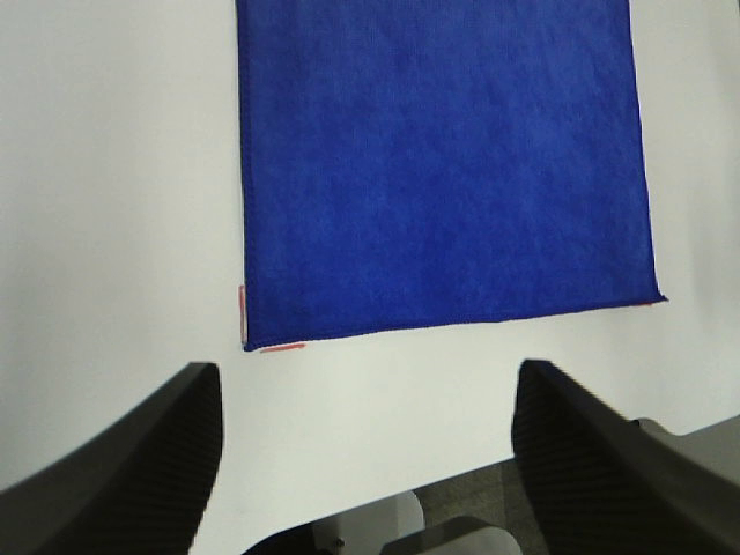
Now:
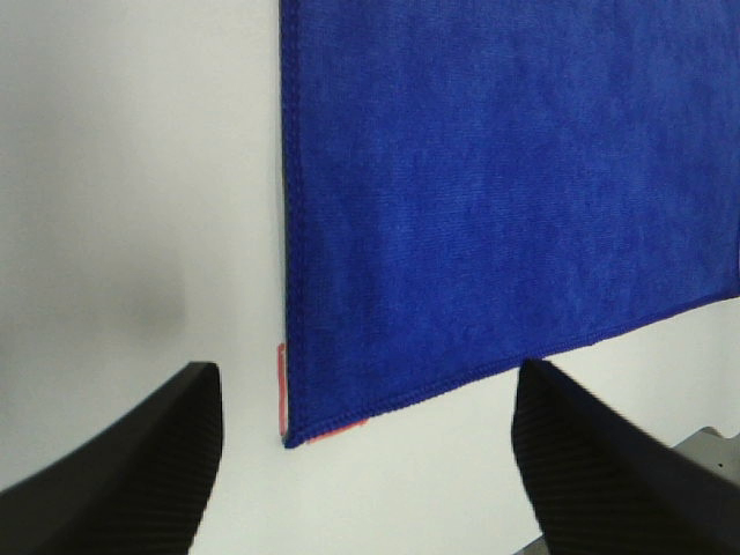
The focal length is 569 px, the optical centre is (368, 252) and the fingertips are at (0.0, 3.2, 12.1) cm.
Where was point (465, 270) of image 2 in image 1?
[376, 254]
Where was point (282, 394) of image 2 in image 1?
[243, 317]
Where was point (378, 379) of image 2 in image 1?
[311, 317]
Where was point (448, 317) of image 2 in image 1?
[364, 284]
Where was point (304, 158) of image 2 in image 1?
[254, 176]
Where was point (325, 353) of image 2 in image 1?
[271, 294]
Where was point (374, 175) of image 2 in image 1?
[302, 187]
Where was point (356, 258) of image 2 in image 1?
[292, 237]
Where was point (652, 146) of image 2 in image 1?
[539, 180]
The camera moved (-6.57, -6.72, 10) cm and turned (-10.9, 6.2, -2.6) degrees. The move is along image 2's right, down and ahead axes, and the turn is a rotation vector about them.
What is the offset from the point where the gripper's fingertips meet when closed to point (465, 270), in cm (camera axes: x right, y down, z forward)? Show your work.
Match in image 1: (376, 254)
Lens distortion: small
Without the rotation = (376, 254) rotated by (10.9, -6.2, 2.6) degrees = (316, 143)
Parallax in x = 316 - 465 = -149 px
Pixels from centre = 316 - 368 = -52 px
Depth = (focal length · move right - pixels from centre · move ahead) / parallax = (569 · (-6.57) - (-52) · 10) / (-149) = (-3738.33 - (-520)) / (-149) = -3218.33 / (-149) = 21.6 cm
Right of the camera = (x - centre x) · depth / focal length = (465 - 368) · 21.6 / 569 = 3.7 cm
Down from the camera = (y - centre y) · depth / focal length = (270 - 252) · 21.6 / 569 = 0.7 cm
Offset = (right, down, depth) - fingertips = (3.7, 0.7, 21.6) - (0.0, 3.2, 12.1) = (3.7, -2.5, 9.5) cm
If I closed now, would that point be between the fingertips? no
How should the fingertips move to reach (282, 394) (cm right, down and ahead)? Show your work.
Match in image 1: (243, 317)
Lens distortion: small
Without the rotation = (243, 317) rotated by (10.9, -6.2, 2.6) degrees = (176, 201)
Parallax in y = 201 - 394 = -193 px
Pixels from centre = 201 - 252 = -51 px
Depth = (focal length · move down - pixels from centre · move ahead) / parallax = (569 · (-6.72) - (-51) · 10) / (-193) = (-3823.68 - (-510)) / (-193) = -3313.68 / (-193) = 17.2 cm
Right of the camera = (x - centre x) · depth / focal length = (282 - 368) · 17.2 / 569 = -2.6 cm
Down from the camera = (y - centre y) · depth / focal length = (394 - 252) · 17.2 / 569 = 4.3 cm
Offset = (right, down, depth) - fingertips = (-2.6, 4.3, 17.2) - (0.0, 3.2, 12.1) = (-2.6, 1.1, 5.1) cm
If I closed now, would that point be between the fingertips? no
